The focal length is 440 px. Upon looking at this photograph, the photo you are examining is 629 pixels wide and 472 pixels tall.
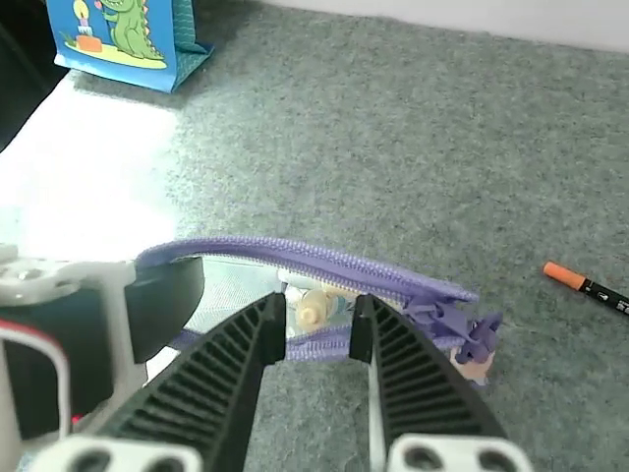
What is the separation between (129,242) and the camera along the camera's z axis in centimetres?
42.8

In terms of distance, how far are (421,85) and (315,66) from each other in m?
0.12

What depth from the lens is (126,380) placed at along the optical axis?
0.417ft

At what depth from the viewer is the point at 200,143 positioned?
46.3 centimetres

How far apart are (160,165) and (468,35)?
0.34m

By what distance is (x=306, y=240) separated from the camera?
38.2cm

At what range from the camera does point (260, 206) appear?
40.8 centimetres

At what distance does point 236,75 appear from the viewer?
19.44 inches

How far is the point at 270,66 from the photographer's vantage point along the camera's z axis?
1.595 ft

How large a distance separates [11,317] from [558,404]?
0.981 ft

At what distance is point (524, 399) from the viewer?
0.29m

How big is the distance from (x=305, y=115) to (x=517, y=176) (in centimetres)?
20.7

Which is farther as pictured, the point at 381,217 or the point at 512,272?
the point at 381,217

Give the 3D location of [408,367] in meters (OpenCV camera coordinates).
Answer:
(0.019, 0.029, 0.099)

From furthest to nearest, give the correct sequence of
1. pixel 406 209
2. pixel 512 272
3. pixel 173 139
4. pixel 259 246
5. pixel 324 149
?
pixel 173 139 > pixel 324 149 > pixel 406 209 > pixel 512 272 > pixel 259 246

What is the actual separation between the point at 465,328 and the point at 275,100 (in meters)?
0.37

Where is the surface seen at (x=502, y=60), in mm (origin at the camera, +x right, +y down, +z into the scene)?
(164, -162, 411)

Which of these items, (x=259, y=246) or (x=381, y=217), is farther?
(x=381, y=217)

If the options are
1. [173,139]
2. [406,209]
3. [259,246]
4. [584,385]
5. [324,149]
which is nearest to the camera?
[259,246]

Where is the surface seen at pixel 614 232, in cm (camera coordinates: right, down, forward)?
(20.8, -0.3, 32.0)

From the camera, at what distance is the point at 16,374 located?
0.10 meters

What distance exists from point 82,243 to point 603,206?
463 mm

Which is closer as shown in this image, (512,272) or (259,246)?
(259,246)
